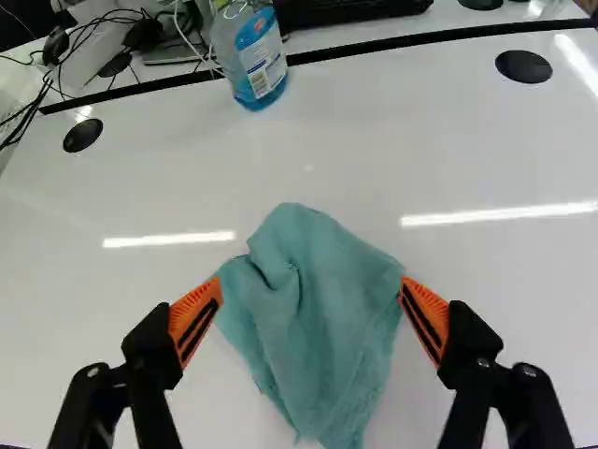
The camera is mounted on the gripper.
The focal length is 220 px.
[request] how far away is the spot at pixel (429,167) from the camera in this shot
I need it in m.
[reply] 0.311m
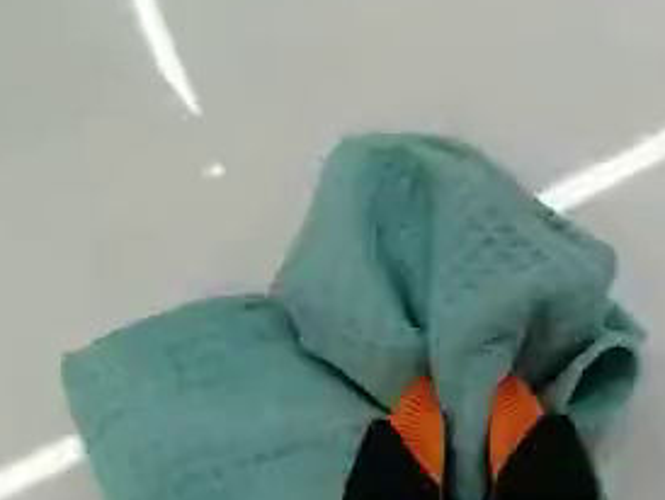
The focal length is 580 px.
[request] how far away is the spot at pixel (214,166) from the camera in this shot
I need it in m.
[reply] 0.279m
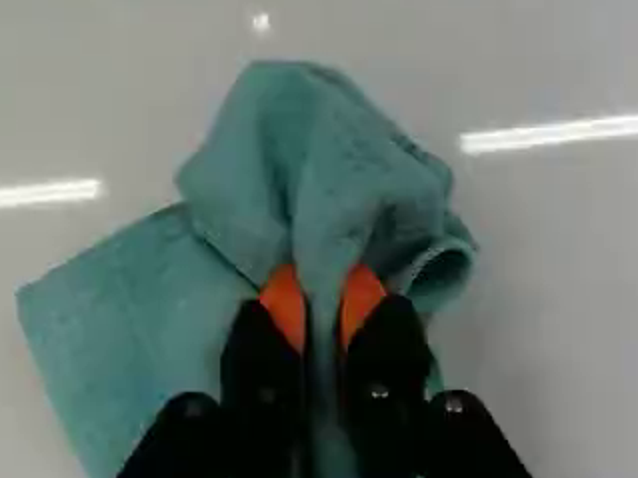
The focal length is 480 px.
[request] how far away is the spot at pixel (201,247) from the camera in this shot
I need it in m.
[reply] 0.186m
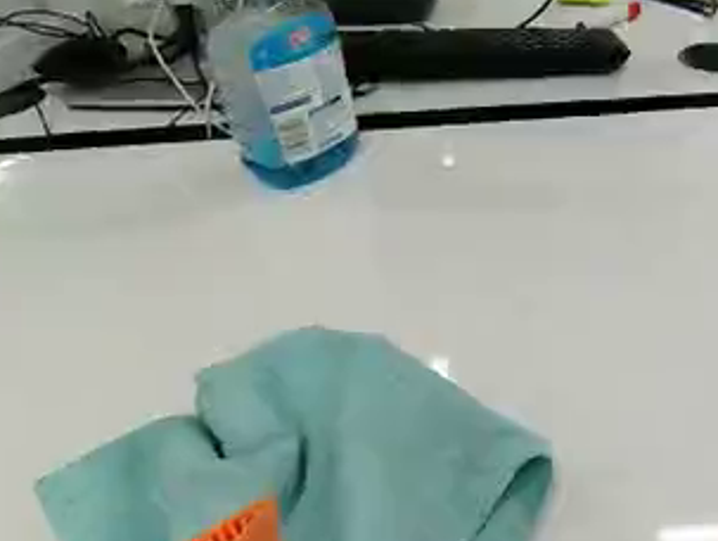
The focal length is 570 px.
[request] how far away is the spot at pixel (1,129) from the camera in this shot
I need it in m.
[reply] 0.722m
